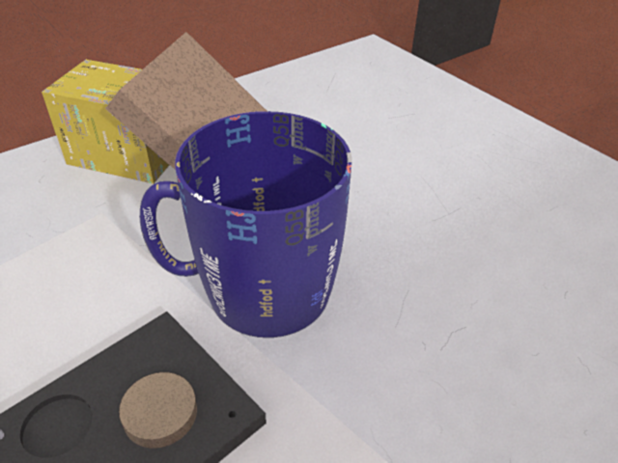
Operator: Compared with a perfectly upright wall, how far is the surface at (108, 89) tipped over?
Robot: 90°
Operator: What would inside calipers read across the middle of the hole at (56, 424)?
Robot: 4 cm
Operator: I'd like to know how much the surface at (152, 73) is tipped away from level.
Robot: 41°
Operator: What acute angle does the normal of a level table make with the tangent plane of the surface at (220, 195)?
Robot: 3°
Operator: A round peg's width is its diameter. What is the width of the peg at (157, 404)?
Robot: 4 cm
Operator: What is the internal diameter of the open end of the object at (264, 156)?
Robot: 9 cm
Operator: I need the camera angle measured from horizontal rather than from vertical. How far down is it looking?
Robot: 43°
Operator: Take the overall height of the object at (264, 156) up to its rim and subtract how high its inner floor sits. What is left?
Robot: 11 cm
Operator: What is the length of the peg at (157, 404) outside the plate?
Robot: 1 cm
